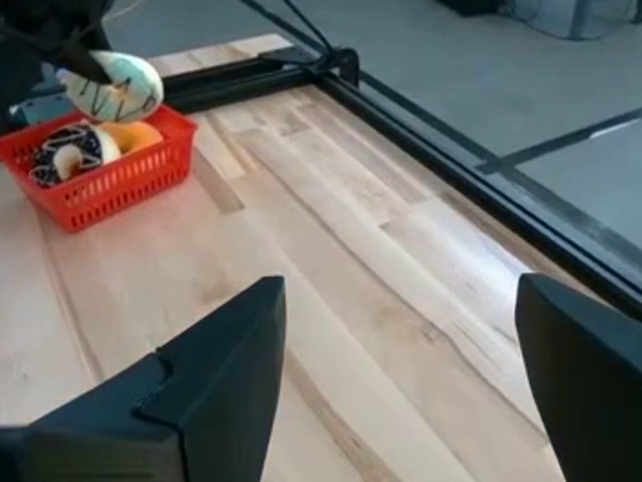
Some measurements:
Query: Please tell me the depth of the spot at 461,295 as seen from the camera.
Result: 45.8 centimeters
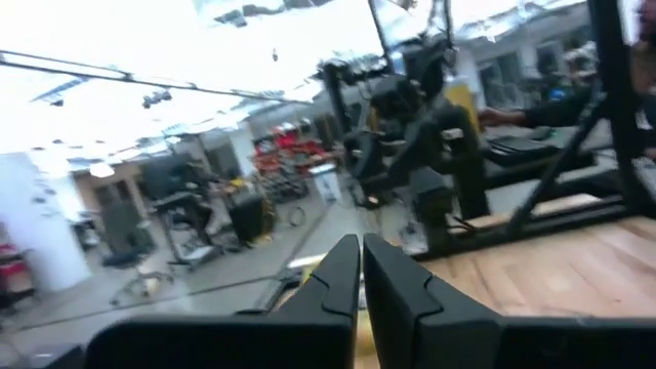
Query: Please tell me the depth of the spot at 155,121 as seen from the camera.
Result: 523.6 centimeters
